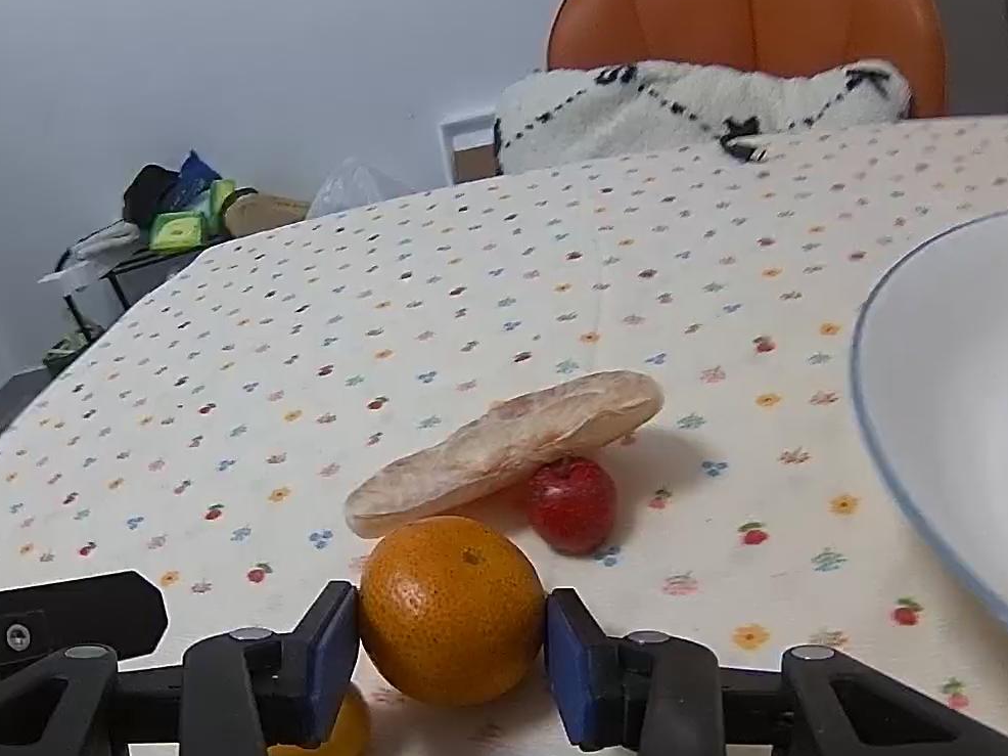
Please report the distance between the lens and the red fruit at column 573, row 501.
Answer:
Estimated at 18.5 cm.
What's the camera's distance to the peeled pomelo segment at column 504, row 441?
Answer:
Its depth is about 19.7 cm.
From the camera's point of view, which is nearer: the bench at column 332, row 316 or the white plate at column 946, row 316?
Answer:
Should be the white plate.
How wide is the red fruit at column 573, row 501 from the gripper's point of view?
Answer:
That'd be about 2.3 cm.
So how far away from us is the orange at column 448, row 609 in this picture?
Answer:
Roughly 12.7 cm from the viewpoint.
